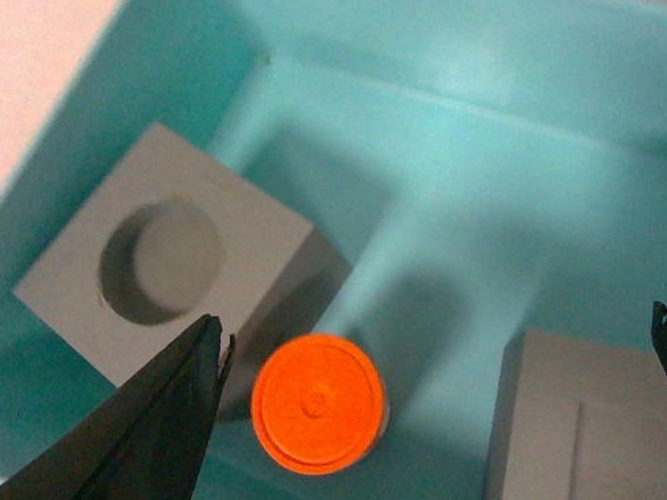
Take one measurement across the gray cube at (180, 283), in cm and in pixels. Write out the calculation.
True span ≈ 8.9 cm
Edges: (109, 380), (253, 187)
Span in the image = √((253 − 109)² + (380 − 187)²) = 241 px
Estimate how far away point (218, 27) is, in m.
0.295
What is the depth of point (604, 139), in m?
0.288
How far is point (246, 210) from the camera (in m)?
0.214
